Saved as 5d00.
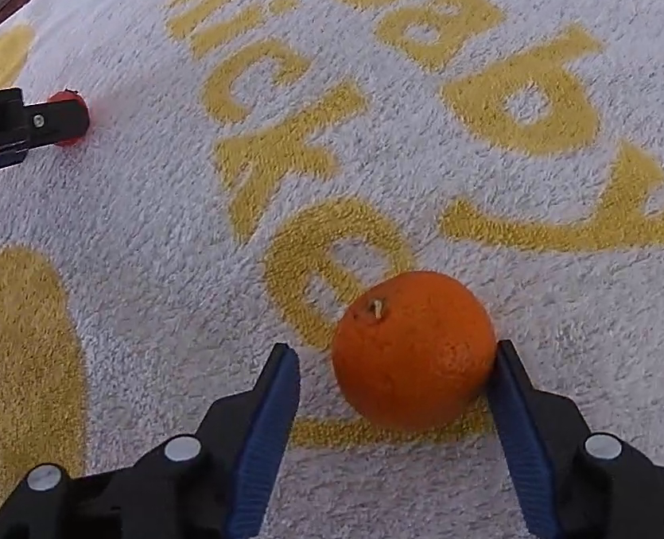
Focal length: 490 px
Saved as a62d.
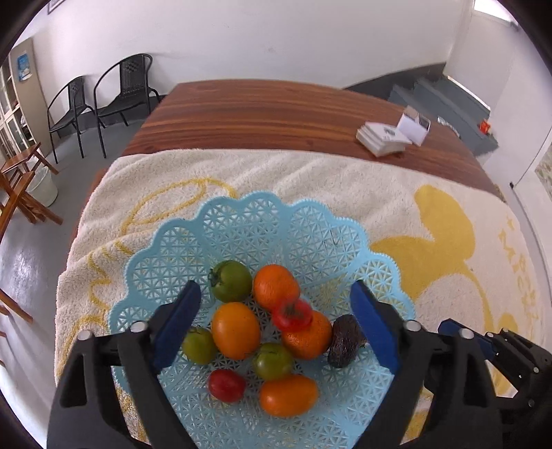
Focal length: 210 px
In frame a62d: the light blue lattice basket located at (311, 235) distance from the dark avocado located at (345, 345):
3.7 in.
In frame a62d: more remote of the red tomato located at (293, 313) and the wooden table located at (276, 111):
The wooden table.
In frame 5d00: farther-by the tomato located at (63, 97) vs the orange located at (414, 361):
4.1 in.
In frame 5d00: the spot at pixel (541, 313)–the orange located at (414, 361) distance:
1.7 in.
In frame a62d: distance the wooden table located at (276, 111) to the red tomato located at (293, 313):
14.7 in.
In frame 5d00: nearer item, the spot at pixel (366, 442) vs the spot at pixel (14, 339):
The spot at pixel (366, 442).
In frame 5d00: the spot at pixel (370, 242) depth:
5.8 in.
